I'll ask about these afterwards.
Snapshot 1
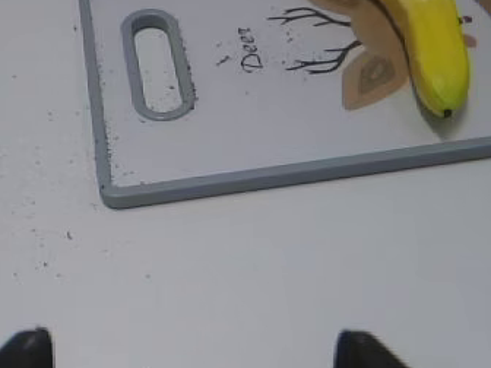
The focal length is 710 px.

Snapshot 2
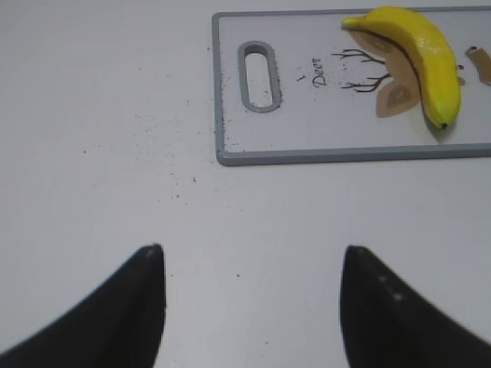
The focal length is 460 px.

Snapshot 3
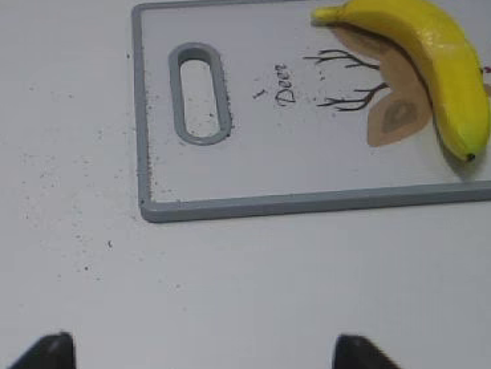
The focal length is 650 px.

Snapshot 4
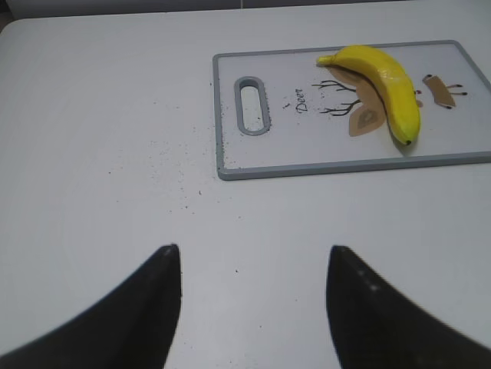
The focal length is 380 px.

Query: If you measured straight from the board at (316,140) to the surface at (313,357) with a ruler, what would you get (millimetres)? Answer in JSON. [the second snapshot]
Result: {"result_mm": 196}
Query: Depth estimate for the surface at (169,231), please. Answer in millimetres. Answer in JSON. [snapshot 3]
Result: {"result_mm": 415}
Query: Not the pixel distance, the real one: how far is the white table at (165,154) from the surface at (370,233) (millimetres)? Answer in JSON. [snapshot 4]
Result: {"result_mm": 248}
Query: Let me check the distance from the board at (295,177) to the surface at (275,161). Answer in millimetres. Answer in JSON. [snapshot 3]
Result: {"result_mm": 20}
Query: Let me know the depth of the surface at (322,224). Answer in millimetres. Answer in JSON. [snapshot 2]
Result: {"result_mm": 386}
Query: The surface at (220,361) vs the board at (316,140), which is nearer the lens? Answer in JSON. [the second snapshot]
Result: {"result": "surface at (220,361)"}
